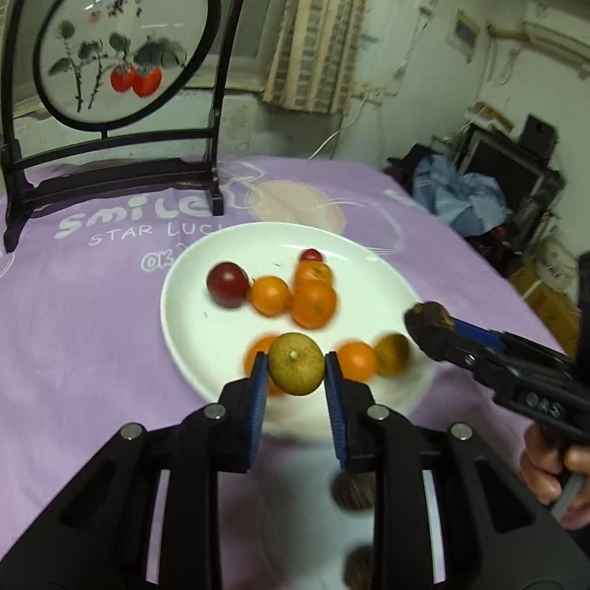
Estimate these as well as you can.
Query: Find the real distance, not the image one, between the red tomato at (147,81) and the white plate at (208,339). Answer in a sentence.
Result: In the real scene, the red tomato at (147,81) and the white plate at (208,339) are separated by 0.332 m, point to point.
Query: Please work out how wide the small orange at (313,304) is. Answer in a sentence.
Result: In reality, the small orange at (313,304) is 0.040 m wide.
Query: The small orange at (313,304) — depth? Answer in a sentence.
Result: From the viewpoint of this photo, the small orange at (313,304) is 0.237 m away.
